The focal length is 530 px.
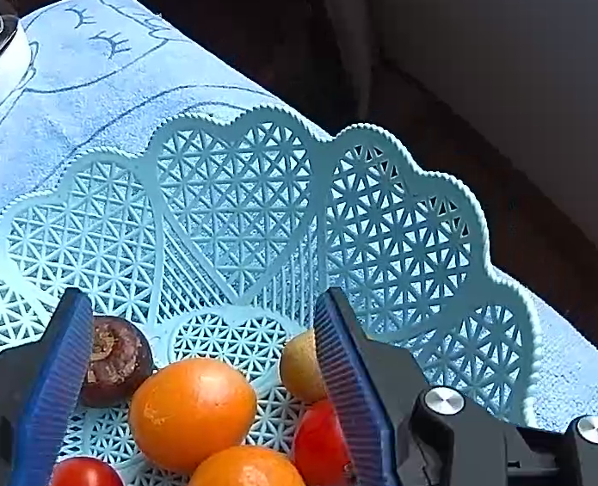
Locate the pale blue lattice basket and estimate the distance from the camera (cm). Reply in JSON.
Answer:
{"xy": [249, 190], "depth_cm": 20.7}

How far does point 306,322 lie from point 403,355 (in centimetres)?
10.2

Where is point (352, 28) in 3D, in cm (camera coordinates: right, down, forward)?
(12.7, -45.6, 107.8)

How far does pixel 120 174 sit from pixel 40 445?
15.2 centimetres

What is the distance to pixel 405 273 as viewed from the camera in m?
0.17

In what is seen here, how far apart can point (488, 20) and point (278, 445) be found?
31.21 inches

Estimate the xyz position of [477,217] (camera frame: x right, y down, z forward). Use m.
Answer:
(0.050, -0.006, 0.142)

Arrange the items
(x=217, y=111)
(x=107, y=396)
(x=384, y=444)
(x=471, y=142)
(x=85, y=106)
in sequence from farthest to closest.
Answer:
1. (x=471, y=142)
2. (x=85, y=106)
3. (x=217, y=111)
4. (x=107, y=396)
5. (x=384, y=444)

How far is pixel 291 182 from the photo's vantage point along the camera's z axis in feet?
0.65

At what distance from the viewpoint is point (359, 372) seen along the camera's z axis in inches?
3.71

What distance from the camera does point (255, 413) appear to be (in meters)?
0.16

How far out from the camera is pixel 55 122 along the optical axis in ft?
1.07

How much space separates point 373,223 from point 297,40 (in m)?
1.07

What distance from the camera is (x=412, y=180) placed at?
16.4 centimetres

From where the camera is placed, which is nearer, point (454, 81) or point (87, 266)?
point (87, 266)

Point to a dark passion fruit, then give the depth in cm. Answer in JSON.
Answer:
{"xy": [118, 362], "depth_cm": 18.3}

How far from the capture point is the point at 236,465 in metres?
0.14

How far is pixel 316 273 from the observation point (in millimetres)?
199

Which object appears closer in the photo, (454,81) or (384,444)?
(384,444)
